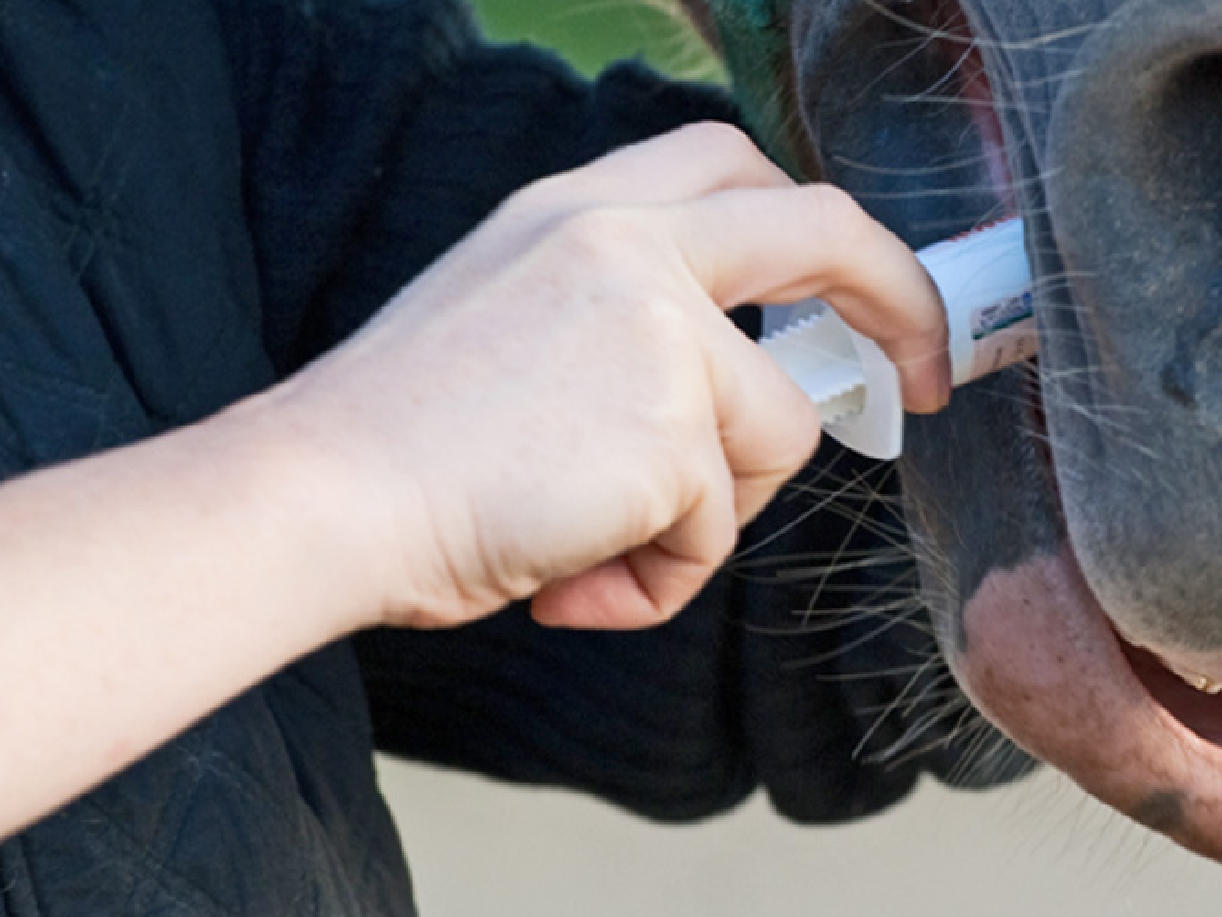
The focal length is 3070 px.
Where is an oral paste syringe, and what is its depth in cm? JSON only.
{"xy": [864, 365], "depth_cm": 57.8}
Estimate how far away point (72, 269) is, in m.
0.659
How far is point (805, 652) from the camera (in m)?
0.778
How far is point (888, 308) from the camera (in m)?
0.558
